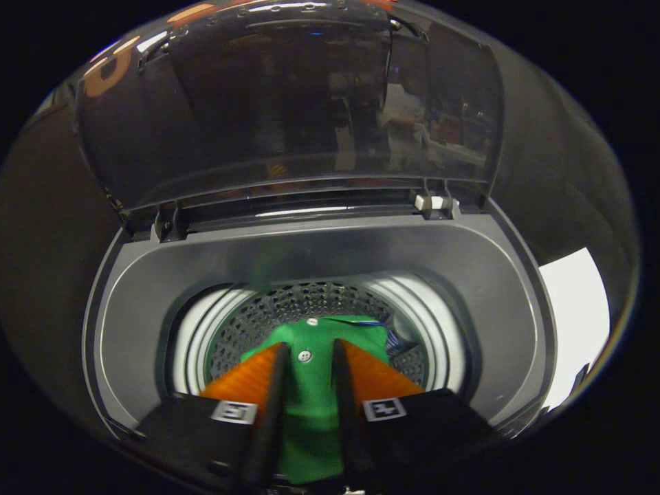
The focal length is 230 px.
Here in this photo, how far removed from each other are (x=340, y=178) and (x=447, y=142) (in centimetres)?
10.2

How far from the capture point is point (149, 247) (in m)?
0.135

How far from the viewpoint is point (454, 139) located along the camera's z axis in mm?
150

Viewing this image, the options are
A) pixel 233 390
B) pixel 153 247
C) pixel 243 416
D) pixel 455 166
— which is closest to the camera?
pixel 243 416

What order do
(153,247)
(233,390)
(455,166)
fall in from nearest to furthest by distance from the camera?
(233,390), (153,247), (455,166)

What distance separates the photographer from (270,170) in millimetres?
167

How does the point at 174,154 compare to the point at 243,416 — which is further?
the point at 174,154

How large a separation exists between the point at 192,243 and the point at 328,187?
0.117 metres

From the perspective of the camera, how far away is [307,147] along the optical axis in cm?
15.7

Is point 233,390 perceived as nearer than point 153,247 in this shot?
Yes

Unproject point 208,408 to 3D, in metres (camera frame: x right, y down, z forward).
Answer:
(-0.043, 0.069, 0.053)

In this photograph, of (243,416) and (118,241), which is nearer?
(243,416)

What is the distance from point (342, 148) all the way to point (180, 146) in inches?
5.27

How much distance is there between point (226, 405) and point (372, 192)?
0.193m

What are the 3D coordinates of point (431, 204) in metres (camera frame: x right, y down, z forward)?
(0.084, -0.041, 0.170)

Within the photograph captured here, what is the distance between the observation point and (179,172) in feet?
0.509

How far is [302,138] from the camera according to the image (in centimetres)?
15.1

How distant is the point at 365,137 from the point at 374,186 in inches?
1.94

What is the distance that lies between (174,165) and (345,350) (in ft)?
0.697

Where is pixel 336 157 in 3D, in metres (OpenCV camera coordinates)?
(0.006, -0.081, 0.164)

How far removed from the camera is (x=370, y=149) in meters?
0.160

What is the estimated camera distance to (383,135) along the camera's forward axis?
0.496 ft

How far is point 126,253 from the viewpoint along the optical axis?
13.3 cm
